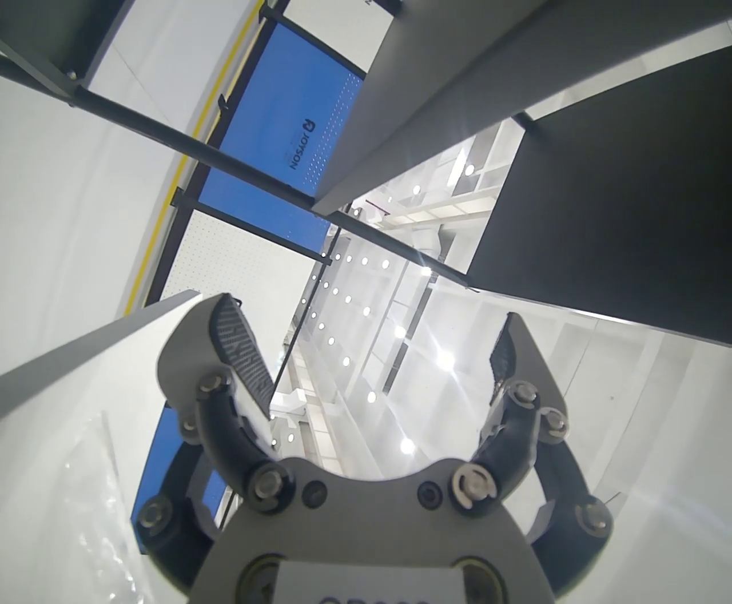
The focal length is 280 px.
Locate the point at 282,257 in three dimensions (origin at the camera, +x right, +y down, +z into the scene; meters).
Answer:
(-0.721, -0.348, 2.156)

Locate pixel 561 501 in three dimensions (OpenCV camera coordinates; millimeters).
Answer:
(48, 51, 65)

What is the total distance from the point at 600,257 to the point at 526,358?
357 mm

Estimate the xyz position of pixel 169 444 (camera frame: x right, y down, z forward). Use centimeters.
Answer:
(-165.9, 116.4, 212.5)

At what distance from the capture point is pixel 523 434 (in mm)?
70

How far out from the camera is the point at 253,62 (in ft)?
5.984

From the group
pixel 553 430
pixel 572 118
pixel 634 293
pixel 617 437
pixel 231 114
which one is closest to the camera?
pixel 553 430

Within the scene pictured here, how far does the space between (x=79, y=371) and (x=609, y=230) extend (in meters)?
0.510

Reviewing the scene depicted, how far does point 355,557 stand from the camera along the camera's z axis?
49mm

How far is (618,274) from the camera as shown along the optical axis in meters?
0.319

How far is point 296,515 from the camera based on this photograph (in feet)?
0.180

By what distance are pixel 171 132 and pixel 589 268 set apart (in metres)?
0.578

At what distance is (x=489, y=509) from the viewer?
0.181 ft

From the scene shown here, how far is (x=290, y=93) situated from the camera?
1.948 metres

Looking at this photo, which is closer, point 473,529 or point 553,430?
point 473,529

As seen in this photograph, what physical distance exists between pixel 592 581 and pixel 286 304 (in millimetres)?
5109

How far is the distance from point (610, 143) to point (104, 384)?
618 millimetres

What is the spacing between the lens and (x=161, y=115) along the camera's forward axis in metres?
1.247

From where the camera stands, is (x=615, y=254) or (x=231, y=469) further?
(x=615, y=254)

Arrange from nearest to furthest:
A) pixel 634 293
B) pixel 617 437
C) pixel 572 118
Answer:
pixel 634 293 < pixel 572 118 < pixel 617 437

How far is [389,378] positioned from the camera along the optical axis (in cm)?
600.8

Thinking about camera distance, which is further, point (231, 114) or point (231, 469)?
point (231, 114)

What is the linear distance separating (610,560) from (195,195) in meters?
5.973
